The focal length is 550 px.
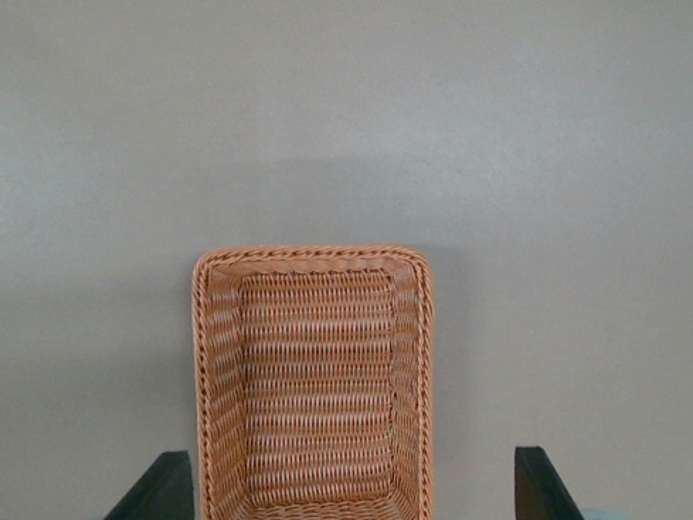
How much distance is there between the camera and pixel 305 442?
64.2 centimetres

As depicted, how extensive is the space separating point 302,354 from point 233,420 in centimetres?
10.5

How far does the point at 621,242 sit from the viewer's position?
0.61m

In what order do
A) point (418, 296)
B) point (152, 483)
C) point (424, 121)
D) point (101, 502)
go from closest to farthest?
point (152, 483)
point (418, 296)
point (424, 121)
point (101, 502)

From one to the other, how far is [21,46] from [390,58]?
39.4 centimetres

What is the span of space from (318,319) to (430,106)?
10.55 inches

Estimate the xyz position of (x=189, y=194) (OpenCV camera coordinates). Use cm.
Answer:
(-17.2, -7.2, 61.8)

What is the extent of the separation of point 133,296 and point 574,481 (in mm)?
557

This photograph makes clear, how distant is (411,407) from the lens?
1.936 ft

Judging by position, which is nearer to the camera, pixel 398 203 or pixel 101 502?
pixel 398 203

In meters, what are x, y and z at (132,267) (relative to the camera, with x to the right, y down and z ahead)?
(-0.237, 0.008, 0.628)

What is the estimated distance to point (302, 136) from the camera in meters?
0.61

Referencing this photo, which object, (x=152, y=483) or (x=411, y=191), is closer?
(x=152, y=483)

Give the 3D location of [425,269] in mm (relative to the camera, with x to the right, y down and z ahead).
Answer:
(81, 10, 556)

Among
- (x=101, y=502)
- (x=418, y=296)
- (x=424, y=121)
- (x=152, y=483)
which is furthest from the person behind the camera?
(x=101, y=502)

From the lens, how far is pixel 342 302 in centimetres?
62.3

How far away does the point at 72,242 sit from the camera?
62.8 centimetres

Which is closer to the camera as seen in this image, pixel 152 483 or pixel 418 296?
pixel 152 483

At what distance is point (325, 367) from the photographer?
2.072ft

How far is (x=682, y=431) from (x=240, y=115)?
0.63 metres

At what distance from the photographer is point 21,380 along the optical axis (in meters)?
0.64

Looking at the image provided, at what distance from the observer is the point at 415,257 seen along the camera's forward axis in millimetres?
555

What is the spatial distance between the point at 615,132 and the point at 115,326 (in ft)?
1.98
